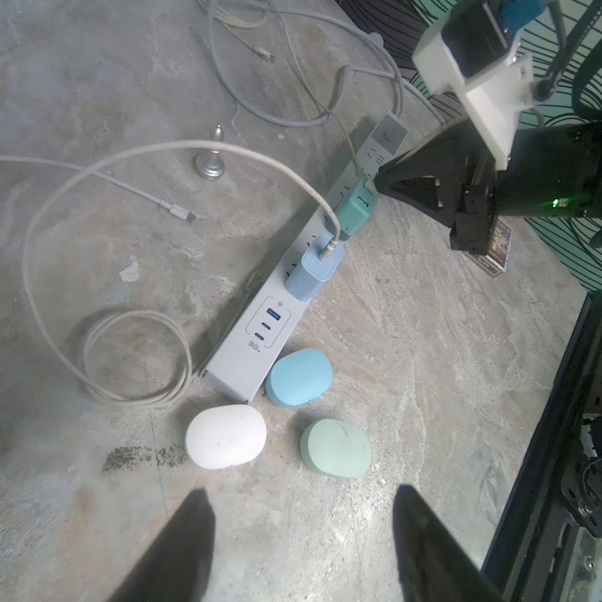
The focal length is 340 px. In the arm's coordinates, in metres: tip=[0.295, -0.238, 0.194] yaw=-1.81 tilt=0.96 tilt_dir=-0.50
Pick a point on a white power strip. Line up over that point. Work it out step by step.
White power strip: pixel (242, 360)
Going straight down, the gripper lands at: (213, 486)
Error right in the image ≈ 0.008 m
Error up in the image ≈ 0.083 m
Image right, in the arm's axes = (cos(yaw), sin(yaw)) = (cos(-1.81), sin(-1.81)) = (-0.237, -0.972)
Image up, in the arm's axes = (-sin(yaw), cos(yaw)) = (0.972, -0.237)
Move = error right × image right + error up × image up = 0.008 × (-0.237, -0.972) + 0.083 × (0.972, -0.237) = (0.079, -0.027) m
Goal = tip + move = (0.295, -0.238) + (0.079, -0.027) = (0.374, -0.265) m
Length of the move = √(0.079² + (-0.027)²) = 0.083 m
Lined up before moving (within 0.02 m)? 0.083 ≥ 0.02, so no
